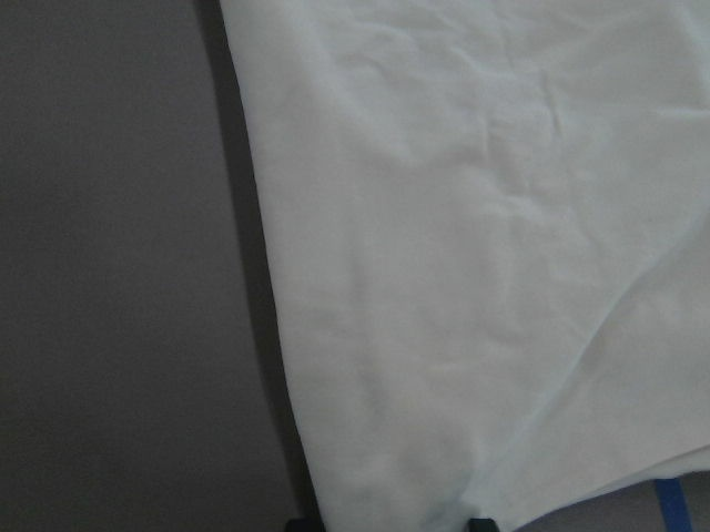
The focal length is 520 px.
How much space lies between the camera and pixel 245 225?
0.544 ft

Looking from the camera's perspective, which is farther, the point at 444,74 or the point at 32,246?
the point at 444,74

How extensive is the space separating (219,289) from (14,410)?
0.212 feet

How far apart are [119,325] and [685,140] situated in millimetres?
211

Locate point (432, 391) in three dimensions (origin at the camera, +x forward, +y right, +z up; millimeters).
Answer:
(157, 23, -37)

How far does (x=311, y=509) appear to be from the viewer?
0.155 m

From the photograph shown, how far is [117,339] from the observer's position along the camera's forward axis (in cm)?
15.2

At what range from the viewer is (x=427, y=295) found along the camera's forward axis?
166 millimetres

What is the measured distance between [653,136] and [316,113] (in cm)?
12.9

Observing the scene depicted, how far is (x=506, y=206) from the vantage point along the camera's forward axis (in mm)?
177

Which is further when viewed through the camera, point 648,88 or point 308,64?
point 648,88

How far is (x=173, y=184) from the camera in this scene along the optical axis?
163mm

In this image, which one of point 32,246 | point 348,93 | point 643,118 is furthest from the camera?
point 643,118

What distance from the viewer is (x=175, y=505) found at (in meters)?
0.147

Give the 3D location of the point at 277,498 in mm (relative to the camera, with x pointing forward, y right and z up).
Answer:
(153, -23, -68)

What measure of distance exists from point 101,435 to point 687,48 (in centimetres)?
25.4

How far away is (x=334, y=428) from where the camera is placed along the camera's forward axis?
153mm

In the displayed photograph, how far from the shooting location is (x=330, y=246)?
0.162 m

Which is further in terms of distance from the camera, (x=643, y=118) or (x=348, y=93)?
(x=643, y=118)

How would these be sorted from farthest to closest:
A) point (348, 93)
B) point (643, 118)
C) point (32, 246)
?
1. point (643, 118)
2. point (348, 93)
3. point (32, 246)

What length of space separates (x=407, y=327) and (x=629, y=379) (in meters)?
0.081

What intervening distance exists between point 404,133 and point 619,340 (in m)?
0.102

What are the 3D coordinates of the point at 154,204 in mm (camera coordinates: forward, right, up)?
(161, -63, 20)
